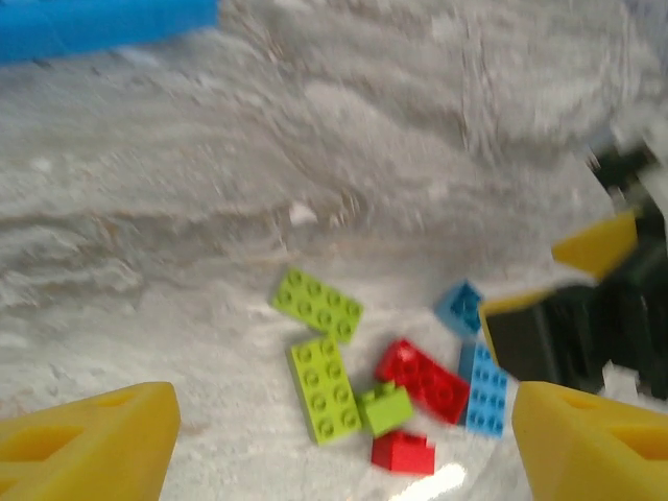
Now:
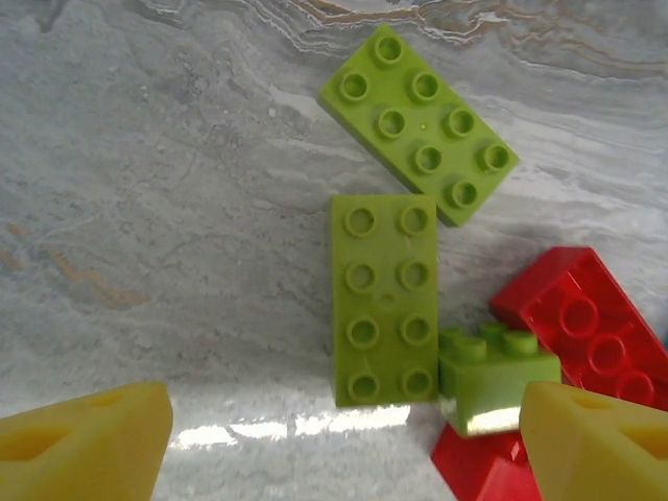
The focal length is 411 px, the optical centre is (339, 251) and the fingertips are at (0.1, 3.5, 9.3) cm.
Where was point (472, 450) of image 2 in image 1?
[382, 443]
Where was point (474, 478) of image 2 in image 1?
[387, 456]
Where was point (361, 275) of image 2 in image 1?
[312, 378]
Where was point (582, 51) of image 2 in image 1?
[378, 250]
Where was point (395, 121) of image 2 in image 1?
[307, 306]
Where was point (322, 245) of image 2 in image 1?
[289, 371]
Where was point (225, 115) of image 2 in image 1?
[228, 323]
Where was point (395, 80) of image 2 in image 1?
[303, 289]
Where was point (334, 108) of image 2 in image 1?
[279, 307]
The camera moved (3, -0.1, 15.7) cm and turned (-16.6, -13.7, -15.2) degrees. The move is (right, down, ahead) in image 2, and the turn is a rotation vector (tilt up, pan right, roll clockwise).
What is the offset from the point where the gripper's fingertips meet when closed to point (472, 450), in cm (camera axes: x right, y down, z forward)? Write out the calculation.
Match in image 1: (382, 443)
Lens distortion: small
Corrected for the turn = (382, 443) rotated by (16.6, 13.7, 15.2) degrees = (441, 334)
Shift in y = 334 - 450 = -116 px
Pixels from centre = 334 - 251 = 83 px
Depth = (focal length * move down - pixels from centre * move ahead) / shift = (411 * (-0.1) - 83 * 15.7) / (-116) = (-41.1 - 1303.1) / (-116) = -1344.2 / (-116) = 11.6 cm
Right of the camera = (x - centre x) * depth / focal length = (472 - 339) * 11.6 / 411 = 3.8 cm
Down from the camera = (y - centre y) * depth / focal length = (450 - 251) * 11.6 / 411 = 5.6 cm
Offset = (right, down, depth) - fingertips = (3.8, 5.6, 11.6) - (0.1, 3.5, 9.3) = (3.7, 2.1, 2.3) cm
If I closed now, would that point be between the fingertips? no
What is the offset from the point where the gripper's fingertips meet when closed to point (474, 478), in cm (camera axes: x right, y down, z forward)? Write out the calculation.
Match in image 1: (387, 456)
Lens distortion: small
Corrected for the turn = (387, 456) rotated by (16.6, 13.7, 15.2) degrees = (442, 346)
Shift in y = 346 - 478 = -132 px
Pixels from centre = 346 - 251 = 95 px
Depth = (focal length * move down - pixels from centre * move ahead) / shift = (411 * (-0.1) - 95 * 15.7) / (-132) = (-41.1 - 1491.5) / (-132) = -1532.6 / (-132) = 11.6 cm
Right of the camera = (x - centre x) * depth / focal length = (474 - 339) * 11.6 / 411 = 3.8 cm
Down from the camera = (y - centre y) * depth / focal length = (478 - 251) * 11.6 / 411 = 6.4 cm
Offset = (right, down, depth) - fingertips = (3.8, 6.4, 11.6) - (0.1, 3.5, 9.3) = (3.7, 2.9, 2.3) cm
If I closed now, would that point be between the fingertips? no
